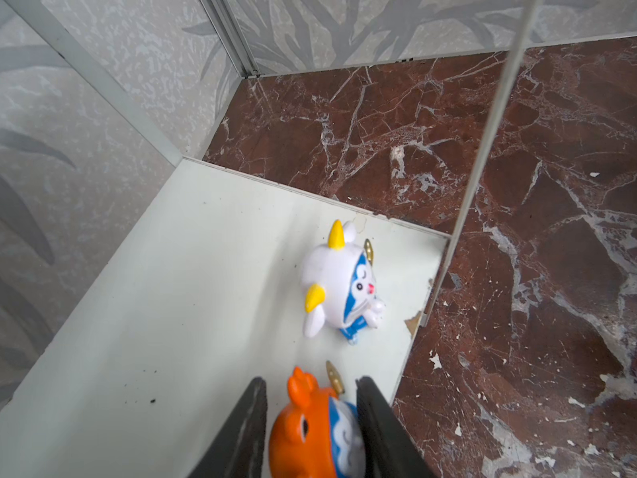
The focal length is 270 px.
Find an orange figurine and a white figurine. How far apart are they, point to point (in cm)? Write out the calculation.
Orange figurine: pixel (314, 442), depth ~ 7.1 cm
White figurine: pixel (343, 304), depth ~ 8.8 cm
Offset in the image plane ~ 3.2 cm
Depth offset = 8.8 - 7.1 = 1.7 cm
Distance = sqrt(offset in the image plane**2 + depth offset**2) = sqrt(3.2**2 + 1.7**2) = 3.6 cm
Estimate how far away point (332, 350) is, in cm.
12.0
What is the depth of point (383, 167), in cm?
35.4
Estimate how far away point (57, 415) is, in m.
0.15
